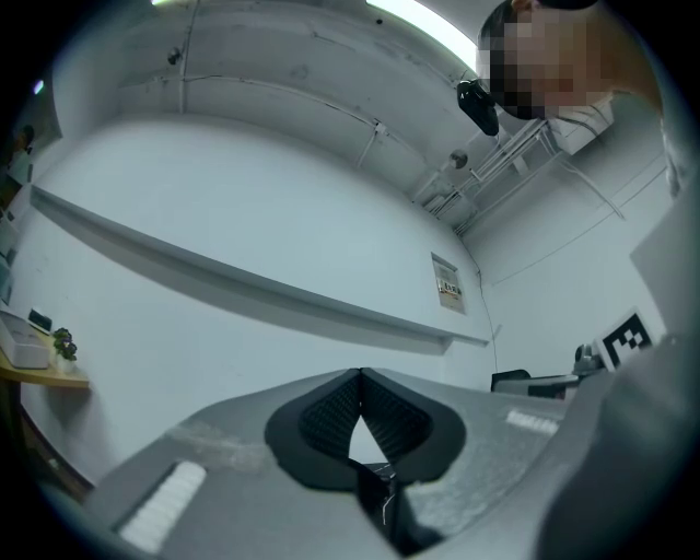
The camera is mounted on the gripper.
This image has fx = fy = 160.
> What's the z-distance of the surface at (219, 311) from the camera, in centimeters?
roughly 64.6 centimeters
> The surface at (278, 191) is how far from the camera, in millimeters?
roughly 904 millimeters
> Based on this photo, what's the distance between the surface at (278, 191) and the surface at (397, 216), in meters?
roughly 1.003 meters
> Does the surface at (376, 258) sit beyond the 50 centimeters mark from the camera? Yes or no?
yes
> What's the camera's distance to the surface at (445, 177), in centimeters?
roughly 146.3 centimeters
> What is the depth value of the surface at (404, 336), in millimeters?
roughly 1059 millimeters
